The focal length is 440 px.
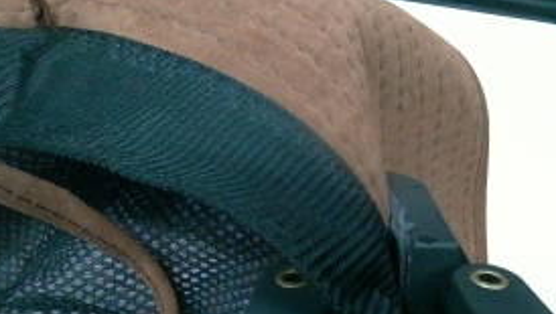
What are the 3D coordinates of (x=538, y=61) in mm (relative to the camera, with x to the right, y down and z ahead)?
(228, -84, 371)

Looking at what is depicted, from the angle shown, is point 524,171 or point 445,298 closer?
point 445,298

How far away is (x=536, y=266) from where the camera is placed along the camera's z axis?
23.2 centimetres

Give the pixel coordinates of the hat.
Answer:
(279, 39)

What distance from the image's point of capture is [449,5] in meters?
1.66

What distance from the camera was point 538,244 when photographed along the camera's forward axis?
9.50 inches

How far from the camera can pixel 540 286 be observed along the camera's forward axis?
223 millimetres

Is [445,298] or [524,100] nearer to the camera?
[445,298]

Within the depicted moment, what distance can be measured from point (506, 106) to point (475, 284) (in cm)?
30.7

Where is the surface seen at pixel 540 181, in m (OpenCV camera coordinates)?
(0.174, 0.016, 0.275)

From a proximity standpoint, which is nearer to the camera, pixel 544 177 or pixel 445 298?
pixel 445 298

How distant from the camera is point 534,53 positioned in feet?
1.24

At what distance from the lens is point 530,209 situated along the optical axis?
25.9 cm

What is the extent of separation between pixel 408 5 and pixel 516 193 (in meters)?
0.26

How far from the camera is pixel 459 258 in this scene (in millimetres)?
73

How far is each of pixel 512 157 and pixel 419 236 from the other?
0.26 metres

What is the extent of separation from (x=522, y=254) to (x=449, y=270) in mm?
203

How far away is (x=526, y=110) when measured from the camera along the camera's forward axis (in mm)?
325
